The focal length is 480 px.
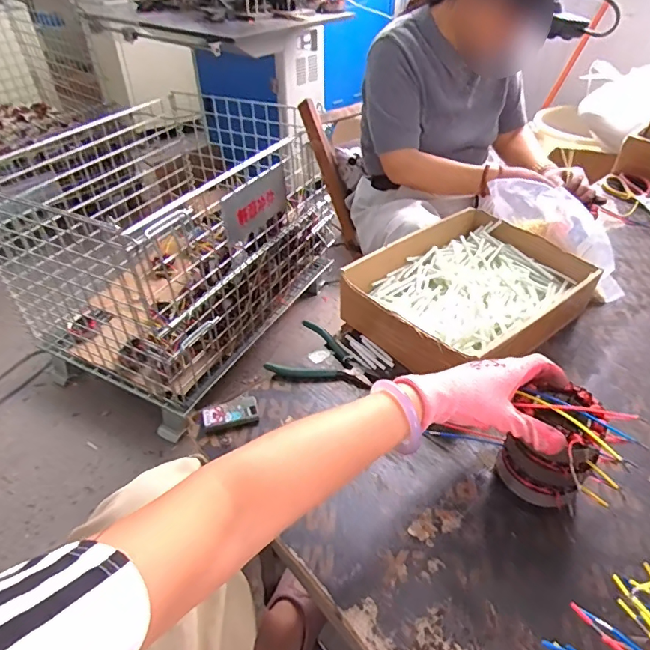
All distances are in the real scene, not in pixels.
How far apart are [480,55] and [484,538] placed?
36.52 inches

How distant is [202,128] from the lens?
172.5cm

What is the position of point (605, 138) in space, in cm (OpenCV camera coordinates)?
(80.5, -53.4, 136.5)

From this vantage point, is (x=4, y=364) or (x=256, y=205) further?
(x=4, y=364)

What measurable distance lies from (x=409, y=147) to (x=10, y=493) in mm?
1236

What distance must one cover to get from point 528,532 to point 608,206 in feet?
2.593

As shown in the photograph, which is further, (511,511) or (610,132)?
(610,132)

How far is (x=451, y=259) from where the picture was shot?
762 millimetres

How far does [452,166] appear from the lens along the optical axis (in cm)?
102.9

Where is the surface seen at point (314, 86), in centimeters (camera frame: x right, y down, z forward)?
(-4.0, -95.5, 190.4)

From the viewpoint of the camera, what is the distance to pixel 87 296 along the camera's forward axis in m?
1.459

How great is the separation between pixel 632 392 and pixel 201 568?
593 mm

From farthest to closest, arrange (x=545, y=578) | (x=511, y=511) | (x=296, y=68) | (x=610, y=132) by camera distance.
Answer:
(x=296, y=68), (x=610, y=132), (x=511, y=511), (x=545, y=578)

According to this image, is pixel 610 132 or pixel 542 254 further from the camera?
pixel 610 132

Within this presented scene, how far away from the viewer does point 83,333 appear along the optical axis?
4.418 ft

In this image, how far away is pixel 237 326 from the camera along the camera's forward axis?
4.228ft

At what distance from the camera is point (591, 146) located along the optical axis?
1.441 metres

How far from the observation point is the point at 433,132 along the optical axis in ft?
3.404

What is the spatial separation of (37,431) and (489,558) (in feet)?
4.027

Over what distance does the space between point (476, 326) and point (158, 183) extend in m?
1.398

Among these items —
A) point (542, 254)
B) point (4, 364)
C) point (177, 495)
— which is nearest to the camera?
point (177, 495)

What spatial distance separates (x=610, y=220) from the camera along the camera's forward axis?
96.1 centimetres

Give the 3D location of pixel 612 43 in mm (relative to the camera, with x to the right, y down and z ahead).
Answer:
(992, -974, 1644)
